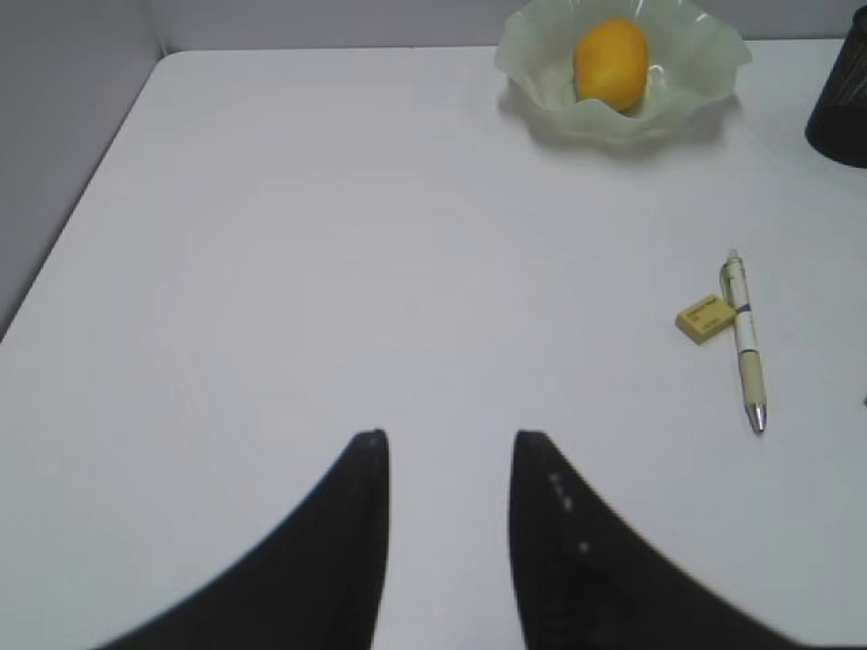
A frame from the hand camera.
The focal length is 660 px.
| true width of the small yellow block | 0.9 in |
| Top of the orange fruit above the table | 2.2 in |
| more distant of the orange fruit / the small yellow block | the orange fruit |
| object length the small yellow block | 1.3 in |
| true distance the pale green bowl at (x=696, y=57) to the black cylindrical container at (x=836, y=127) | 5.4 in |
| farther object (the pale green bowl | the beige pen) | the pale green bowl |
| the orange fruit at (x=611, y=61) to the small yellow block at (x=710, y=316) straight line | 10.0 in |
